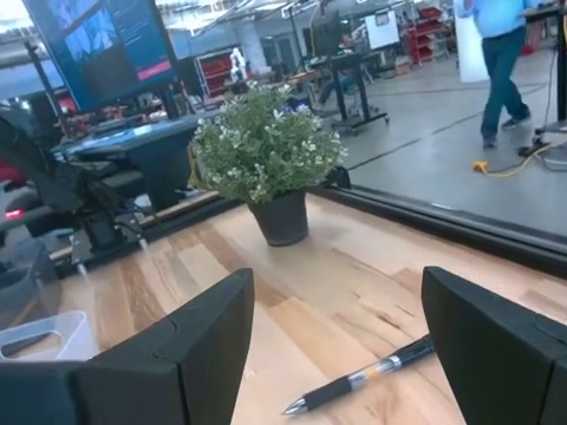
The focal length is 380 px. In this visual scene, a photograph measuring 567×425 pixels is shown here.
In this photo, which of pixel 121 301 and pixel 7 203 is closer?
pixel 121 301

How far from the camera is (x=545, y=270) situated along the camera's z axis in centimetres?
35.1

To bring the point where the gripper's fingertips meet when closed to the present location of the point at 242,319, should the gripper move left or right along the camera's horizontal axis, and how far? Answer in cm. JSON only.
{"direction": "left", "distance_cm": 2.5}

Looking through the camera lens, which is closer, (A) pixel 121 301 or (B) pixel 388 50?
(A) pixel 121 301

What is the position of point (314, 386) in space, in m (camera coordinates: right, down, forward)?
(0.025, 0.140, 0.305)

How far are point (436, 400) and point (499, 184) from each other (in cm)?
264.2

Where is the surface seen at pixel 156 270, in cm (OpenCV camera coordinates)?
(-19.5, 9.0, 59.9)

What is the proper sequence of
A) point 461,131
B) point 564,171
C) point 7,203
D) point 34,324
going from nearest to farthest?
point 34,324 → point 7,203 → point 564,171 → point 461,131

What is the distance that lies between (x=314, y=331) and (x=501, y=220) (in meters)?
2.112

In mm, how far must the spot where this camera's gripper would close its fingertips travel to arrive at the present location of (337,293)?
317

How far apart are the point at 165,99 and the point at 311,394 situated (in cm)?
144.3

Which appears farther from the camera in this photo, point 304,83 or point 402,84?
point 402,84

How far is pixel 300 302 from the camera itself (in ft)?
1.371

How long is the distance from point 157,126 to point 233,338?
120.6 centimetres

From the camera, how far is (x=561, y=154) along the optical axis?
8.765ft

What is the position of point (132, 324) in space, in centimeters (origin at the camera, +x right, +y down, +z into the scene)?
(-18.2, 13.5, 47.0)

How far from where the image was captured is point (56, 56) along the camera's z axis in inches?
52.33

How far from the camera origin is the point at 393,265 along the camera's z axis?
1.419ft

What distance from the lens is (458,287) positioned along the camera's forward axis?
87 mm

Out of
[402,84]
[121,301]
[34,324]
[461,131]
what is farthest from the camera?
[402,84]

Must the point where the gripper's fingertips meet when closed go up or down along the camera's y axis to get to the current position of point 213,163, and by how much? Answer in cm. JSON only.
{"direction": "up", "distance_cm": 8.3}

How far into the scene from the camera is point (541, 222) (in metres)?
1.967

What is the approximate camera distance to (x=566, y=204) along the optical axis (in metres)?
2.066

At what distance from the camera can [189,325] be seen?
0.071m

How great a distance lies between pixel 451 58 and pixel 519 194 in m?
3.691

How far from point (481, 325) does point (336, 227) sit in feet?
1.625

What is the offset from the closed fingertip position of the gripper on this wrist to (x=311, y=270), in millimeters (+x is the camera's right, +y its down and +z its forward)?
(19, 53, 364)
